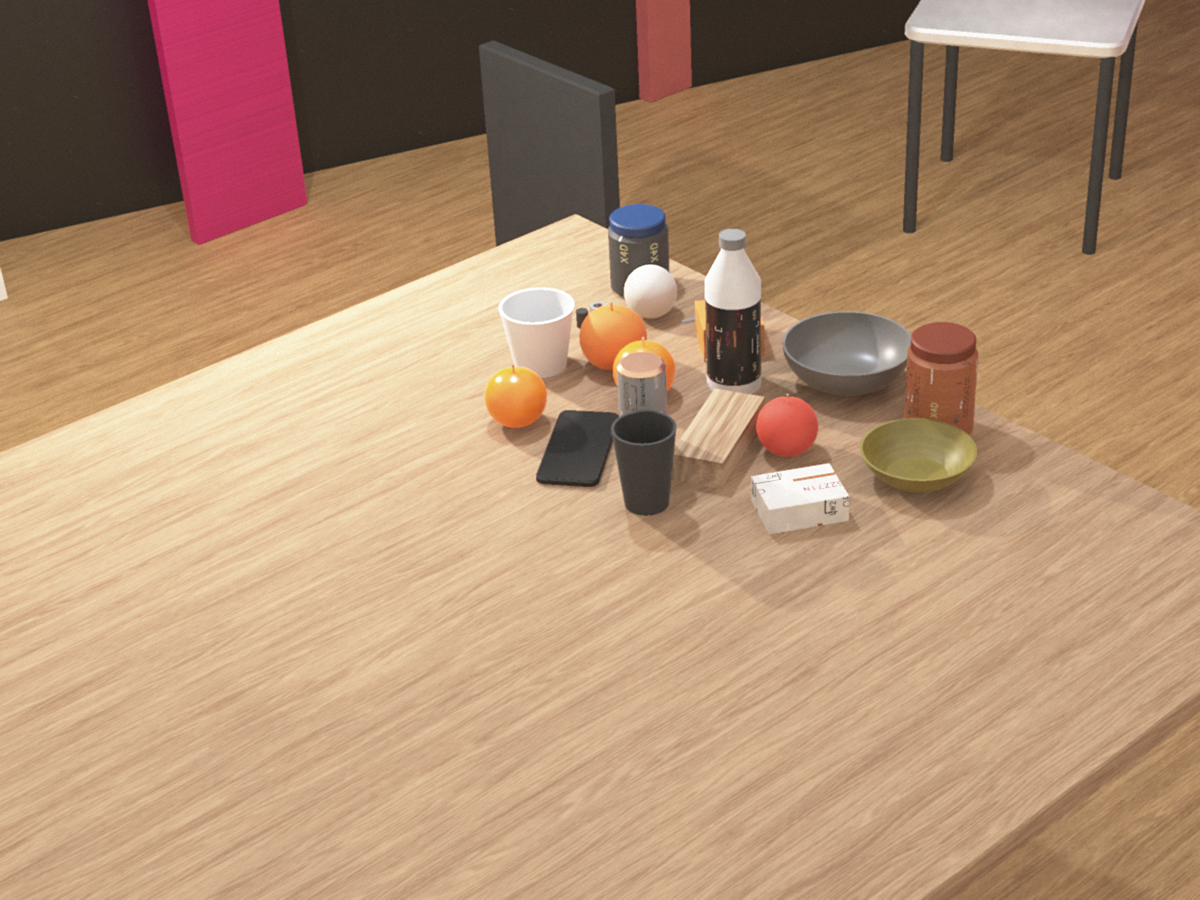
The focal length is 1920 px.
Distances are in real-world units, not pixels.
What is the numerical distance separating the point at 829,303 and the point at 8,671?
2308 millimetres

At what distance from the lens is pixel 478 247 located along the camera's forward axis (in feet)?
13.677

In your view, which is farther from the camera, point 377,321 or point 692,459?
point 377,321

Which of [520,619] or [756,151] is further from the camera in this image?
[756,151]

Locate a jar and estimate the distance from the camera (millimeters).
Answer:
(636, 242), 2420 millimeters

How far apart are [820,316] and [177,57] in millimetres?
2166

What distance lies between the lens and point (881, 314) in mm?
3833

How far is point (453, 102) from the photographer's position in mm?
4609

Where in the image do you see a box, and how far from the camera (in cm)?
[799,498], 201.7 cm

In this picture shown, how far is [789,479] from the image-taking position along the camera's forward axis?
204.8 cm

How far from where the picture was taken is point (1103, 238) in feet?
13.331

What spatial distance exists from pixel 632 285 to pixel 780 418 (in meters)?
0.368

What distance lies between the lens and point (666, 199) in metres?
4.326

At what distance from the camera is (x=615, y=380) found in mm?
2246

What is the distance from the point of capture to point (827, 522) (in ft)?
6.655

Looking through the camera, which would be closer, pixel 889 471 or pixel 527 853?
pixel 527 853

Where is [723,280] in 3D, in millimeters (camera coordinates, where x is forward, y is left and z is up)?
(2185, -140, 193)

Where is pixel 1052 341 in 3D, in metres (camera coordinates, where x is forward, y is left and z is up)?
(3.711, -0.874, 0.209)

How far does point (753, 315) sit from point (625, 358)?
205mm
